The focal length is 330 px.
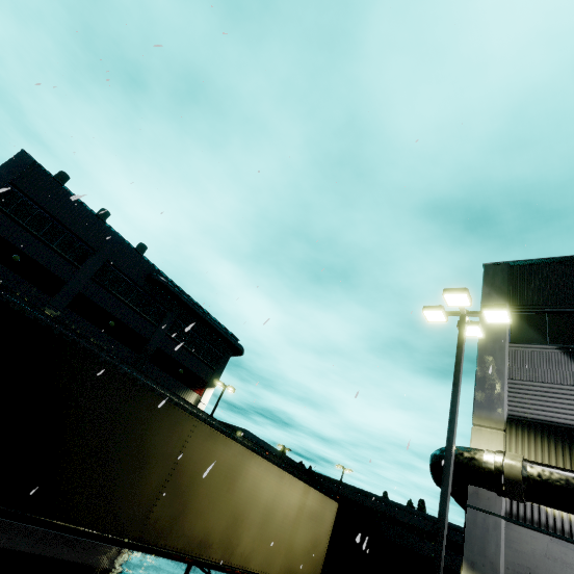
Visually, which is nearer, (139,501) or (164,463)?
(139,501)

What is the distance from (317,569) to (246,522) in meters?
4.27

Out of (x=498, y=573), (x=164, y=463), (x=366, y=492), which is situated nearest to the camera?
(x=164, y=463)

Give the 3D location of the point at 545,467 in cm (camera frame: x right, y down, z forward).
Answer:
(695, 486, 940)

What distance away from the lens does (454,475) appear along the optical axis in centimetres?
1060

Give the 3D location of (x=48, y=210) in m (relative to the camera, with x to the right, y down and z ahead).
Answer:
(-17.51, -5.59, 23.59)

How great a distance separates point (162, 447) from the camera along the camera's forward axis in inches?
289

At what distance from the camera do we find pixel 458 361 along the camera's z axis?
10150 mm

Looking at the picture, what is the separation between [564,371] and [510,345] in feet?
5.85

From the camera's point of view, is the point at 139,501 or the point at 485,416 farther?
the point at 485,416

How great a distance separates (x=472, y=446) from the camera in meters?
11.6

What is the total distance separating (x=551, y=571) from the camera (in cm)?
921

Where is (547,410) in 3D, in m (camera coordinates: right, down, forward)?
(8.51, 4.03, 11.36)

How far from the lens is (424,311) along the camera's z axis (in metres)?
11.6

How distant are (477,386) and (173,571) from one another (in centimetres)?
1231

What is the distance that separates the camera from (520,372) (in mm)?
12453

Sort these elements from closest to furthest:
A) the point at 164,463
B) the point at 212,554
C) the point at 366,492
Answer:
the point at 164,463 → the point at 212,554 → the point at 366,492

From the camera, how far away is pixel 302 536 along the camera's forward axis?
426 inches

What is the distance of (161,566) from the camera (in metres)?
11.1

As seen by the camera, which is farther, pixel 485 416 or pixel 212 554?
pixel 485 416

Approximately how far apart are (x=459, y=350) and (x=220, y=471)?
7.61m

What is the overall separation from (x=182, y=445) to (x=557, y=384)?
1218 cm

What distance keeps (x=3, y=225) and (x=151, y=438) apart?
22.9 m
